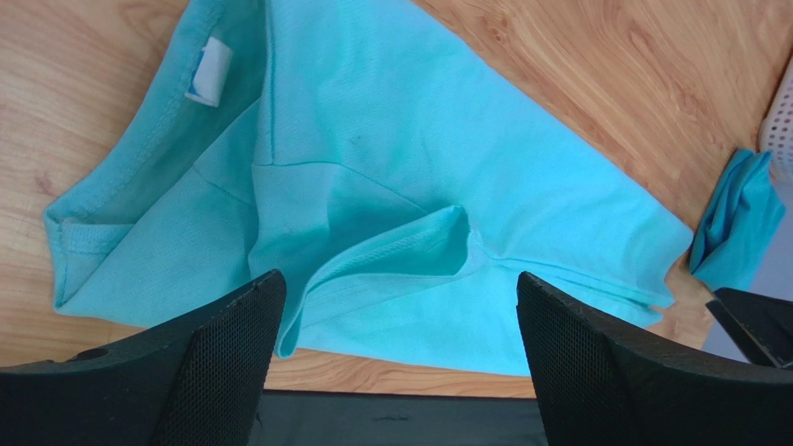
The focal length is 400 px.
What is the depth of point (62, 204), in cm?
17.0
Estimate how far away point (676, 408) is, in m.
0.061
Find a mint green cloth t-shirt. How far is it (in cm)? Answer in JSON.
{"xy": [419, 158], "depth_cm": 25.8}
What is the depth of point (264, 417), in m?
0.249
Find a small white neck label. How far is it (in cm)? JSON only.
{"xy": [209, 70], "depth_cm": 18.4}
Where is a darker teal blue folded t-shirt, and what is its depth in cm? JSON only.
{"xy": [740, 223], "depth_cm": 52.0}
